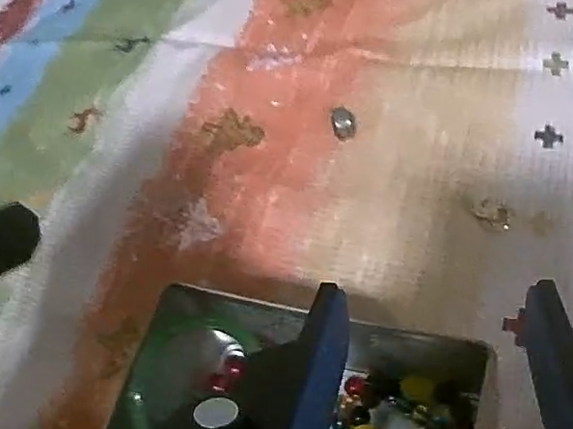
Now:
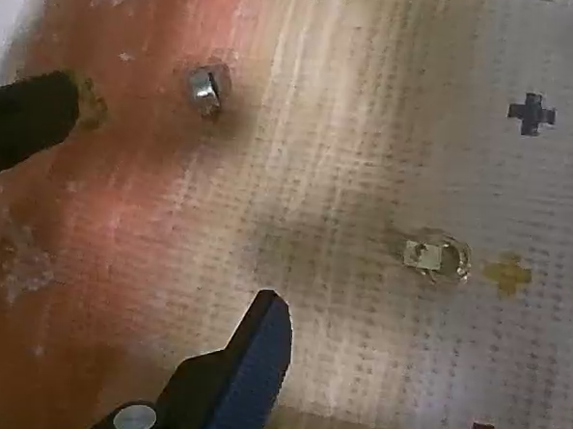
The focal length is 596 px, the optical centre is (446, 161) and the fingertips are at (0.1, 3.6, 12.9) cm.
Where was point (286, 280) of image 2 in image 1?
[398, 228]
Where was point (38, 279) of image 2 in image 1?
[208, 233]
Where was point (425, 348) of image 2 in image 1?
[488, 266]
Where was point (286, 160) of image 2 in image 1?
[395, 163]
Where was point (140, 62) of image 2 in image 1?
[287, 106]
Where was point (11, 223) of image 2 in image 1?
[188, 198]
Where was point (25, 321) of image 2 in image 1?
[194, 261]
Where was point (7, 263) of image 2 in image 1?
[182, 224]
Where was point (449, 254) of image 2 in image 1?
[502, 213]
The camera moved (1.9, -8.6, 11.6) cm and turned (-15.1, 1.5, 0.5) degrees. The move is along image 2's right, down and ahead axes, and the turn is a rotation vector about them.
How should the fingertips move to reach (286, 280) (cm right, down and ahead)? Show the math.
Match in image 1: (398, 228)
Lens distortion: small
Corrected for the turn = (398, 228) rotated by (15.1, -1.5, -0.5) degrees = (382, 70)
Parallax in y = 70 - 280 = -210 px
Pixels from centre = 70 - 161 = -91 px
Depth = (focal length * move down - pixels from centre * move ahead) / parallax = (596 * (-8.6) - (-91) * 11.6) / (-210) = (-5125.6 - (-1055.6)) / (-210) = -4070 / (-210) = 19.4 cm
Right of the camera: about -5.4 cm
Down from the camera: about 4.0 cm
Offset = (right, down, depth) - fingertips = (-5.4, 4.0, 19.4) - (0.1, 3.6, 12.9) = (-5.5, 0.4, 6.5) cm
Between the fingers? no
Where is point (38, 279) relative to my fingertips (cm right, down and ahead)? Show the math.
Match in image 1: (208, 233)
Lens distortion: too large to triangulate
Estimated depth: about 18.9 cm
Right of the camera: about -15.9 cm
Down from the camera: about 4.6 cm
Offset = (right, down, depth) - fingertips = (-15.9, 4.6, 18.9) - (0.1, 3.6, 12.9) = (-16.0, 1.0, 6.0) cm
Between the fingers? no
